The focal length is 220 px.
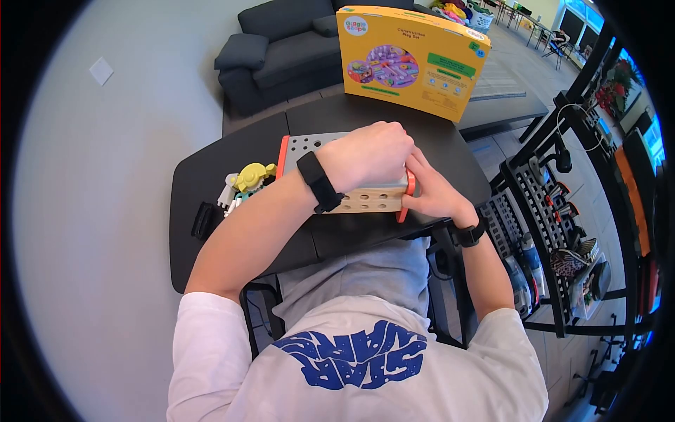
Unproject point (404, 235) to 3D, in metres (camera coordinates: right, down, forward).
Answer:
(0.154, 0.050, 0.515)

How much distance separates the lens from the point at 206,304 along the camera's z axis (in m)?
0.189

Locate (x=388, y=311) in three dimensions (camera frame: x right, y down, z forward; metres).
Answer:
(0.094, 0.196, 0.399)

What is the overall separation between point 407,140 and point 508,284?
32.8 centimetres

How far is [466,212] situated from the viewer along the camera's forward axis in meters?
0.315

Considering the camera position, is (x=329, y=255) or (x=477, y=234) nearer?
(x=477, y=234)

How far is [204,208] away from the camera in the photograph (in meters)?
0.539

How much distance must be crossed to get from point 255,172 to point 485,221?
536mm

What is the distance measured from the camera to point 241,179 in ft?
1.735

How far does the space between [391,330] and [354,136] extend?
0.938 feet

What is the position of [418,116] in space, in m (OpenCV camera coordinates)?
(0.255, -0.326, 0.635)

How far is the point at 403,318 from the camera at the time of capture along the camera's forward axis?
1.318ft

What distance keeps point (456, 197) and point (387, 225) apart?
0.208 metres

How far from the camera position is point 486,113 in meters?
0.929

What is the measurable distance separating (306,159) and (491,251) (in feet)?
1.106

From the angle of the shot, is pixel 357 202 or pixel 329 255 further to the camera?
pixel 329 255

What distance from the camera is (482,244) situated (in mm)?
313

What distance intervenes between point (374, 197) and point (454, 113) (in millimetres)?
427

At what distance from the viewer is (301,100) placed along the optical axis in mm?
1551

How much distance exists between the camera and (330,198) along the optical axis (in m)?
0.229
